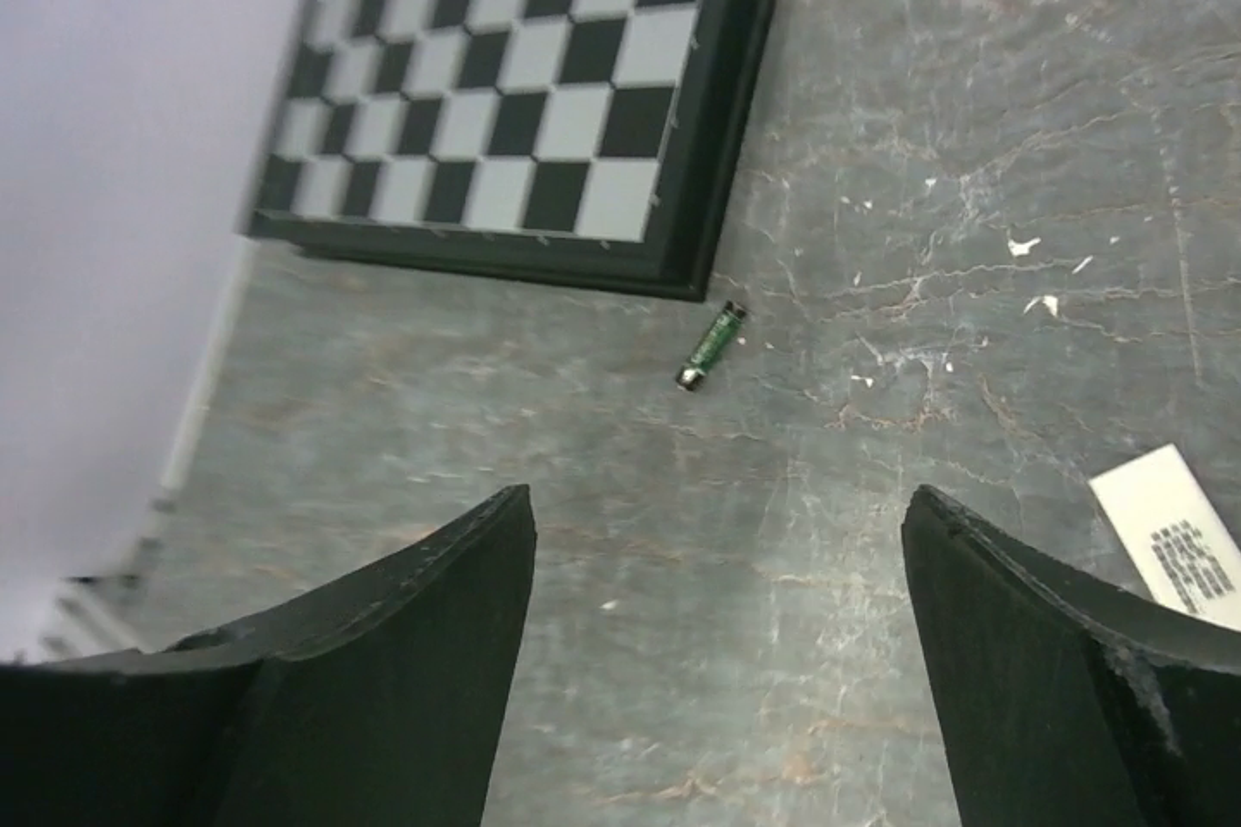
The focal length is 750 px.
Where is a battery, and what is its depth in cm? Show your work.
Pixel: (723, 328)
Opposite edges: (683, 387), (739, 306)
Size in the image = sqrt((739 - 683)^2 + (387 - 306)^2) = 98 px
Physical size: about 4.3 cm
Distance from the camera = focal length * physical size / size in the image = 750 * 4.3 / 98 = 32.9 cm
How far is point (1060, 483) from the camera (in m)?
0.260
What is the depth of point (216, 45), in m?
0.532
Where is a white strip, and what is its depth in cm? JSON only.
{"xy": [1190, 560], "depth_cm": 23.5}
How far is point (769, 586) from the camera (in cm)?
30.1
